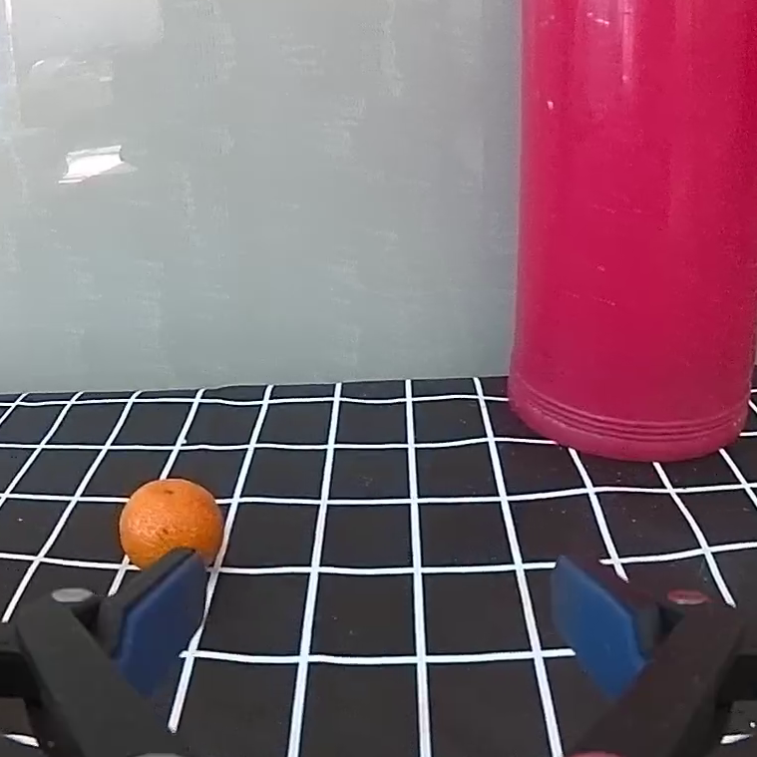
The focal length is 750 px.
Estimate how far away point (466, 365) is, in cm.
45.0
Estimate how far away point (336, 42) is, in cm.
37.6
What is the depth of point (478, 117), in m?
0.39
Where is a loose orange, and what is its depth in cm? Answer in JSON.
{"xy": [172, 524], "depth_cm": 24.7}
